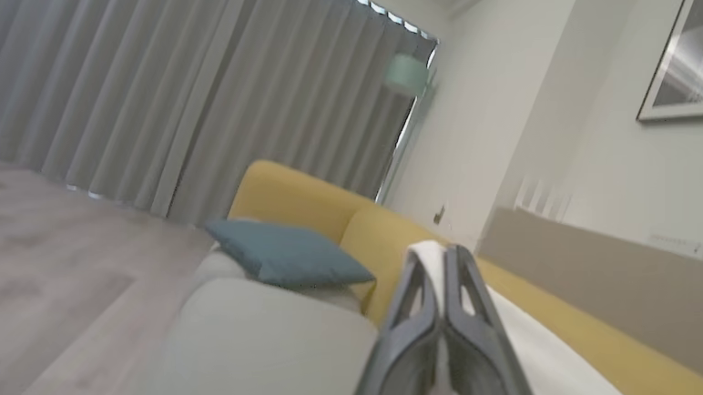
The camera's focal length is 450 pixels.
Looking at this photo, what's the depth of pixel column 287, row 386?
About 0.83 m
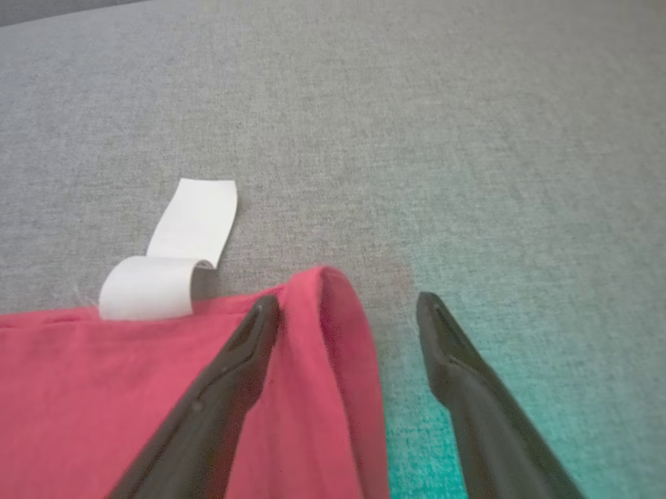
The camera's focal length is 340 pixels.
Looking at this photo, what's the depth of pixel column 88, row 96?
About 0.16 m
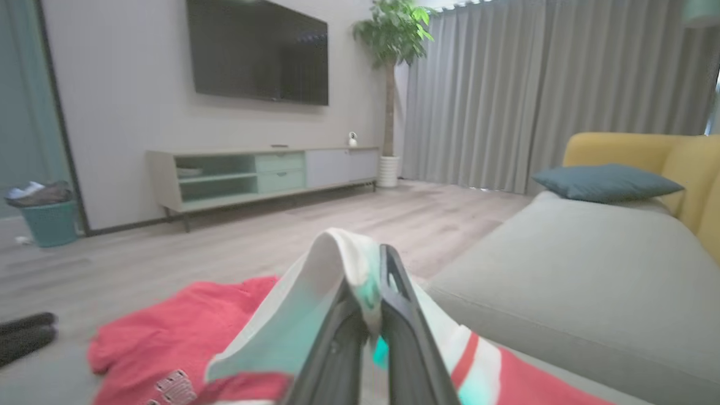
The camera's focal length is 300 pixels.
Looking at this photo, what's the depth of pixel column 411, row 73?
About 4.06 m
